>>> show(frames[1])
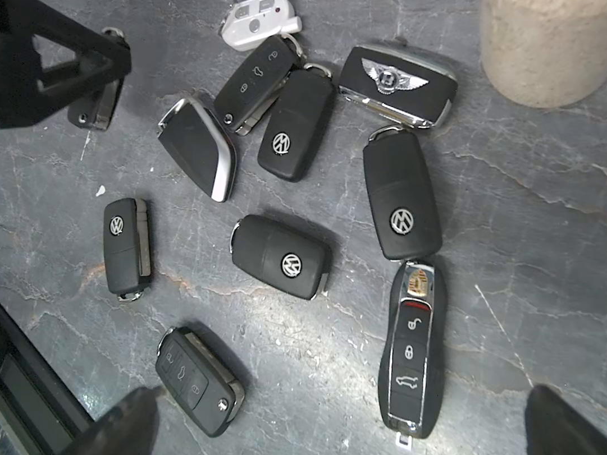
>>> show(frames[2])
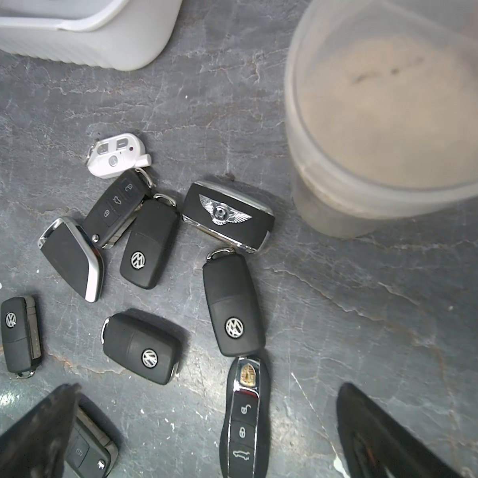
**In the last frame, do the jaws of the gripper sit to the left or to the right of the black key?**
right

